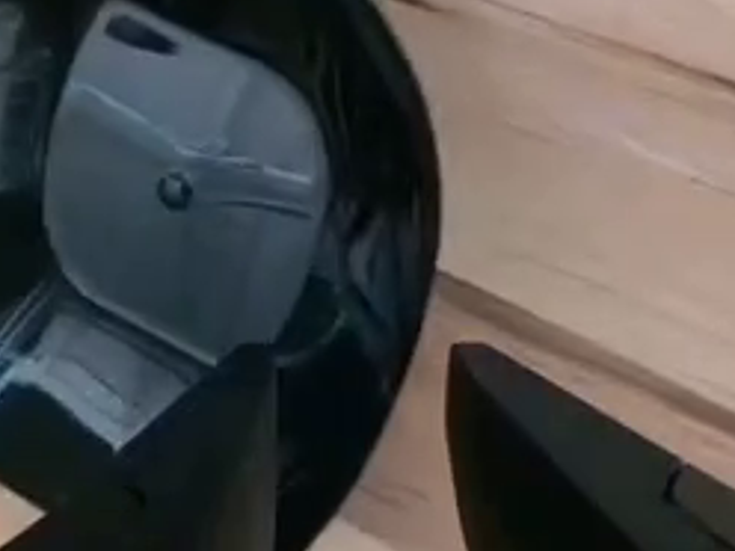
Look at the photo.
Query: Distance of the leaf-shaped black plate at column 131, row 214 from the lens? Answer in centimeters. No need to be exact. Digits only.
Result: 12
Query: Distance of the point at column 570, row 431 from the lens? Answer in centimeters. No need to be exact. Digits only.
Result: 8
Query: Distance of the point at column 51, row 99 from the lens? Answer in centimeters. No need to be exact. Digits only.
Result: 12
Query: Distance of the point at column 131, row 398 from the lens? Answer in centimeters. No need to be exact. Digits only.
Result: 13
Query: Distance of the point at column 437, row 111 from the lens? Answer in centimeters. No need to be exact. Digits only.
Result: 13
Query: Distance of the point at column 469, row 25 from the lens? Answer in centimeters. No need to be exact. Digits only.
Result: 12
